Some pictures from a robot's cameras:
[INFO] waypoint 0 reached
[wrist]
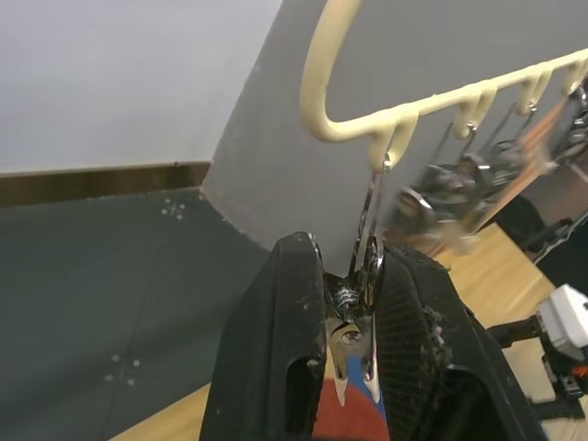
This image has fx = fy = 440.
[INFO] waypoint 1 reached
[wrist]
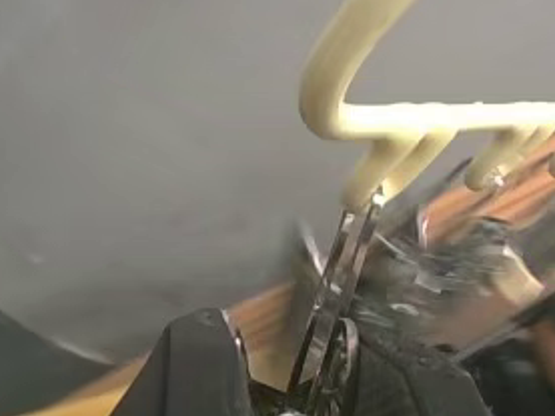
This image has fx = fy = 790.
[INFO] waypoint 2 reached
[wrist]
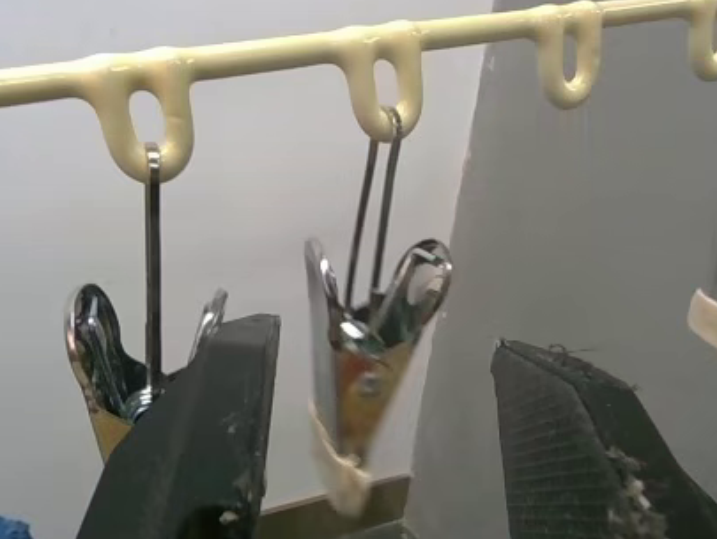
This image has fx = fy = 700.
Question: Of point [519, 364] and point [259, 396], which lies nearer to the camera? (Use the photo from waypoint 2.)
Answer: Point [259, 396].

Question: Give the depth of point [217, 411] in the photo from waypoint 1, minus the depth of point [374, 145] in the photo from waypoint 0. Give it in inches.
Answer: -0.9 inches.

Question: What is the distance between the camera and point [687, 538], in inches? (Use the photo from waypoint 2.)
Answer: 2.5 inches.

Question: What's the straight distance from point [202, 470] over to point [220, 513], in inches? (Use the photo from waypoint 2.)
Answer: 0.2 inches.

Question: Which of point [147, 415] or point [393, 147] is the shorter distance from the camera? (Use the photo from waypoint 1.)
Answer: Point [147, 415].

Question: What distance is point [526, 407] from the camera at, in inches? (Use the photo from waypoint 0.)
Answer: 2.3 inches.

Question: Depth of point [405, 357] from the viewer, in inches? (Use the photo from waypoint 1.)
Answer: 3.2 inches.

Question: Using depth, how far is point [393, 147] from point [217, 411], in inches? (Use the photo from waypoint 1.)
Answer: 1.8 inches.

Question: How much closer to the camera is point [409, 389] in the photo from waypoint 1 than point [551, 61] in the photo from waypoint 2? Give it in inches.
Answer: 4.2 inches.

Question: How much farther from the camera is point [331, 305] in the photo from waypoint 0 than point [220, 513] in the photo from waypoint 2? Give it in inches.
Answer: 1.4 inches.

